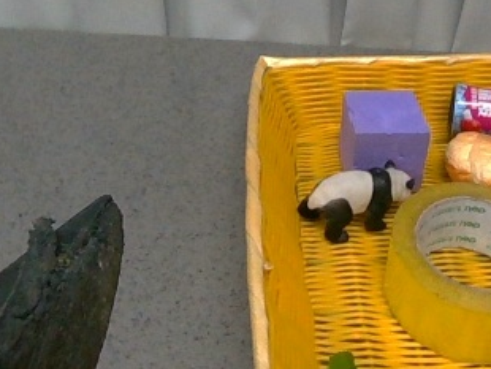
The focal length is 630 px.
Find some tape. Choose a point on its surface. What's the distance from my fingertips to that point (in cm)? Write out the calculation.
Where the fingertips would meet: pixel (384, 215), depth ≈ 10.2 cm
Tape: pixel (477, 325), depth ≈ 36.8 cm
Ahead = object depth - fingertip depth = 36.8 - 10.2 = 26.6 cm
Right of the fingertips ≈ 8.1 cm
Down from the fingertips ≈ 11.3 cm
Distance = sqrt(ahead^2 + right^2 + down^2) = sqrt(26.6^2 + 8.1^2 + 11.3^2) = 30.0 cm
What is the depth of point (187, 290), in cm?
42.9
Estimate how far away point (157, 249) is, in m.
0.458
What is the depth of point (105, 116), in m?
0.592
